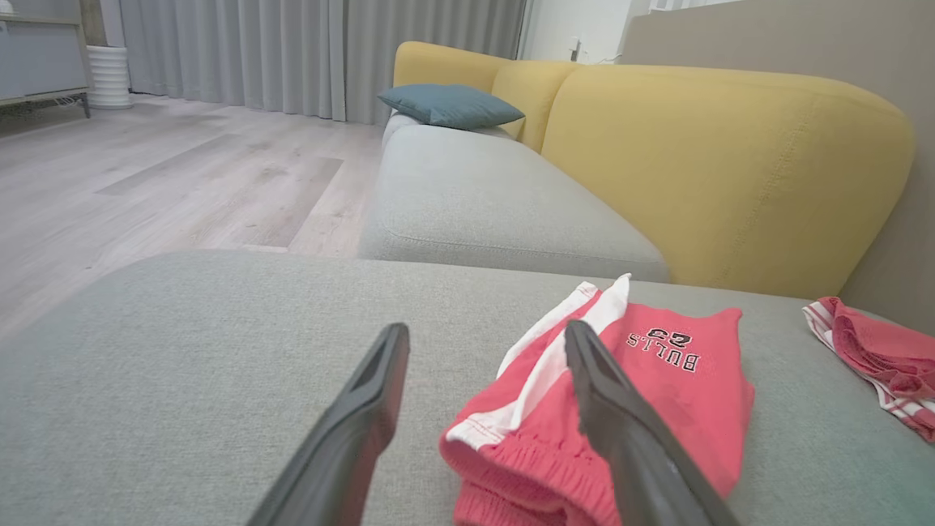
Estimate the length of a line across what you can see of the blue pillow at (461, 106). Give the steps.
Real size ≈ 64.6 cm
Edges: (380, 94), (524, 117)
Apparent size = sqrt((524 - 380)^2 + (117 - 94)^2) = 146 px
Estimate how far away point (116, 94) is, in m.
2.371
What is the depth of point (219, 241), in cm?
116.8
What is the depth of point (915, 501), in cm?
25.5
